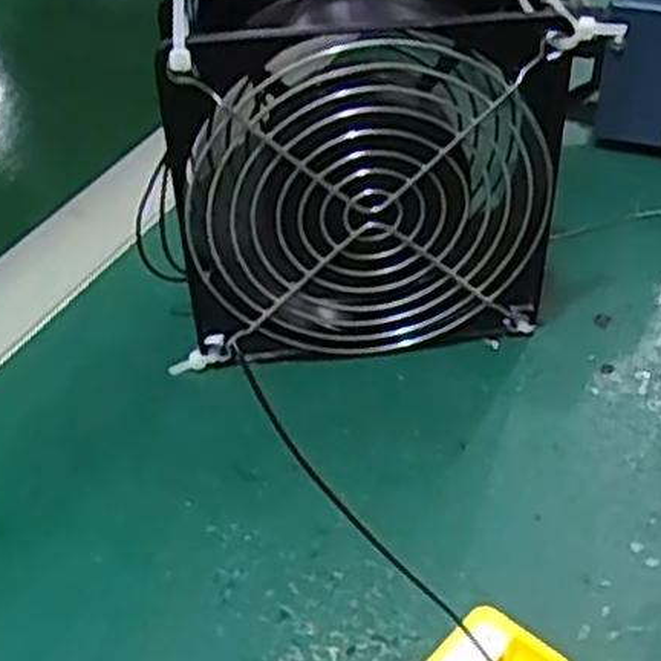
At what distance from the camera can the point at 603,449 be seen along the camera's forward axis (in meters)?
0.307

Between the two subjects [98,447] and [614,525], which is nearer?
[614,525]

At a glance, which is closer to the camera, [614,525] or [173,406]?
[614,525]

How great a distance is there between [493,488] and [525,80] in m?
0.124

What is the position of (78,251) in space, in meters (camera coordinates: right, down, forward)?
(-0.104, -0.033, 0.405)

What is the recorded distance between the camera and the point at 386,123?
0.281 m

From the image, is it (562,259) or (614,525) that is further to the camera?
(562,259)

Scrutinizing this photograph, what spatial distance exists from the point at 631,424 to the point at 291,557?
0.391 ft

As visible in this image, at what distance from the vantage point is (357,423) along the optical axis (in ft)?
1.047

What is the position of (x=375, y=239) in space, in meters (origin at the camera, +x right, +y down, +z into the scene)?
(0.014, -0.029, 0.308)

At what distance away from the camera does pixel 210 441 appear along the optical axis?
31.4 centimetres

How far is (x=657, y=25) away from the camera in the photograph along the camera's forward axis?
0.392m

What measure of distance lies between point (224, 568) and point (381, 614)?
0.047 metres

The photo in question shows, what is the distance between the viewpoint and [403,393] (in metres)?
0.327

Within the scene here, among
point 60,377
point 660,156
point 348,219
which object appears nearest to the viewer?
point 348,219

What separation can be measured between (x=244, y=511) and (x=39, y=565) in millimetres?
60

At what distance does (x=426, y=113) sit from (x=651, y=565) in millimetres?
146

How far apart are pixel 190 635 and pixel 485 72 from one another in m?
0.177

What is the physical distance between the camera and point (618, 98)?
0.413m

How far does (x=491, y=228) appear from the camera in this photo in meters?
0.312

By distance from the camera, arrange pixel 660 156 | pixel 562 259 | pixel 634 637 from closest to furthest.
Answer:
pixel 634 637 < pixel 562 259 < pixel 660 156

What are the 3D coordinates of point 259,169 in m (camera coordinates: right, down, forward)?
(-0.021, -0.049, 0.290)

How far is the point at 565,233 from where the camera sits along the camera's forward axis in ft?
1.276
